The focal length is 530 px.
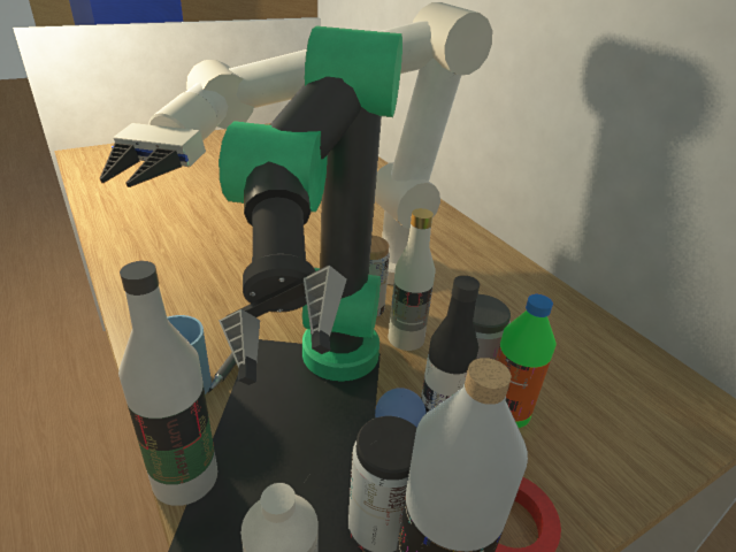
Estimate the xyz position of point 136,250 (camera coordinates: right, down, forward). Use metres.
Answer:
(-0.456, -0.051, 1.041)

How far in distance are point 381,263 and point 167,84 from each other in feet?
3.279

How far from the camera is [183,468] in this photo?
574 mm

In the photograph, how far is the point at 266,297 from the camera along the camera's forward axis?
491 mm

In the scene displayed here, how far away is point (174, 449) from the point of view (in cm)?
55.3

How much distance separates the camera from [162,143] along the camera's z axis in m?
0.734

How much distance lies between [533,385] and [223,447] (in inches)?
15.93

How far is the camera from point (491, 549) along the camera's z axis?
0.442 meters

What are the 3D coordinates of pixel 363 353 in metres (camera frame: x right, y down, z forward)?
(-0.006, 0.115, 0.783)

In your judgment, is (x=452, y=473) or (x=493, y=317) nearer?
(x=452, y=473)

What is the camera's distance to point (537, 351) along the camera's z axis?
2.135 ft

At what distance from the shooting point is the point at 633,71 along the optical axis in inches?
31.90

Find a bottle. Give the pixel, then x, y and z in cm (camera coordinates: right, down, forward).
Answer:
[464,468], at (6.9, 13.9, 38.2)

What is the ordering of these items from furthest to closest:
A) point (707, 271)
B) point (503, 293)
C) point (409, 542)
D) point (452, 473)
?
1. point (503, 293)
2. point (707, 271)
3. point (409, 542)
4. point (452, 473)

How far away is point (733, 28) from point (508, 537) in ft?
2.280

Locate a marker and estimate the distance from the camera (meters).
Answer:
(223, 372), 0.764 meters

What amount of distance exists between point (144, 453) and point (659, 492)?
614mm

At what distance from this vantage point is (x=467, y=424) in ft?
1.244

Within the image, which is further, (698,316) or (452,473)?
(698,316)
